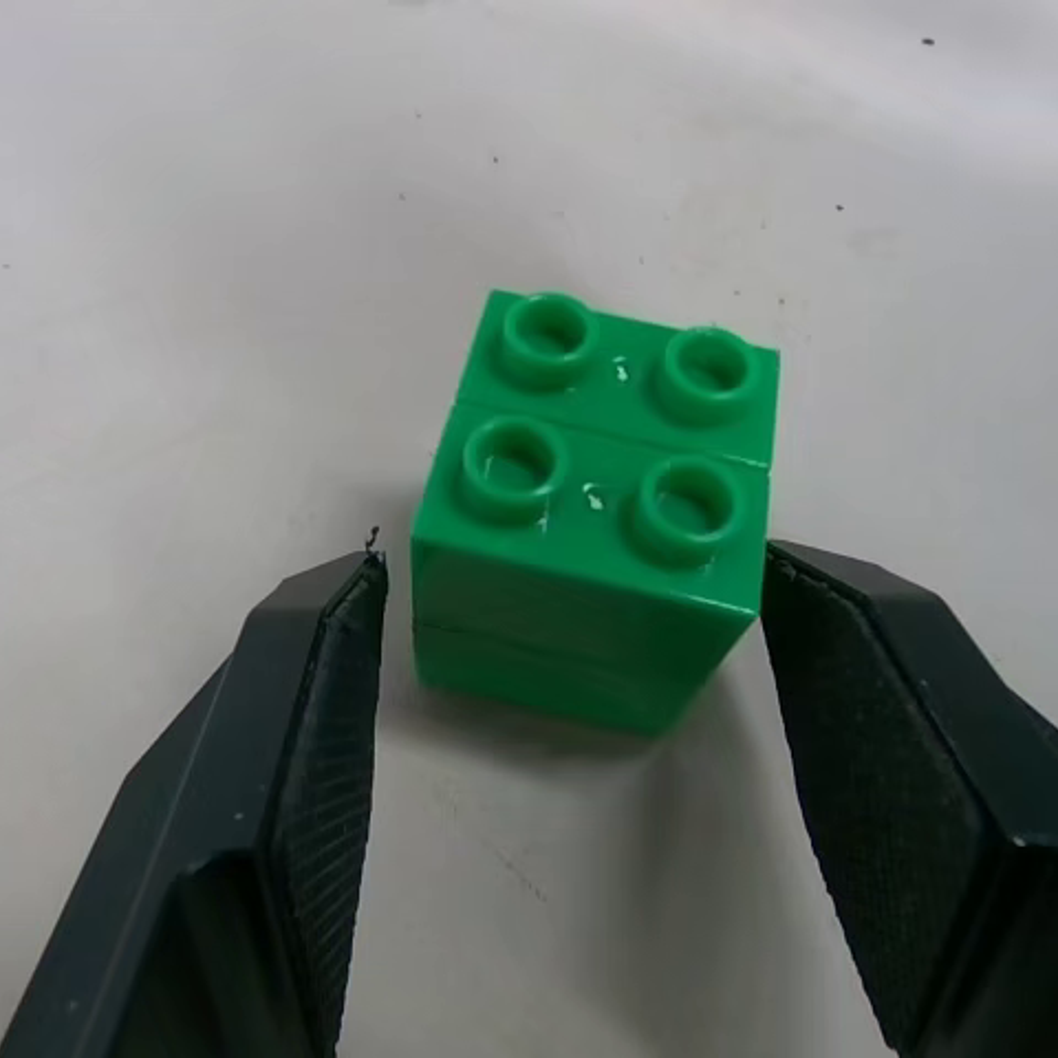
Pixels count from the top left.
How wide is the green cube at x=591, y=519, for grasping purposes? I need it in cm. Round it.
3

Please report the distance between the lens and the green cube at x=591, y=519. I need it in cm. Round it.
9

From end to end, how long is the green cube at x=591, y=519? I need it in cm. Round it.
5

